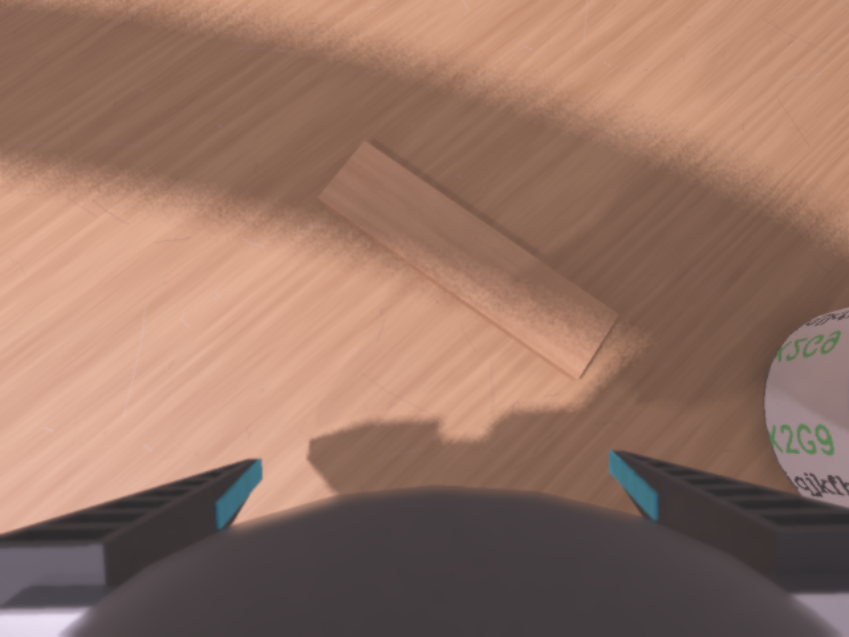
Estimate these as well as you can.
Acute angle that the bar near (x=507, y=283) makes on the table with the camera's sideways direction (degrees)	35
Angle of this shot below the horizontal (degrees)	78
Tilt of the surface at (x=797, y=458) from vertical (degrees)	0
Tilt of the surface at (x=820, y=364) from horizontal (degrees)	90
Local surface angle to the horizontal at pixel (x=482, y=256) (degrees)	0
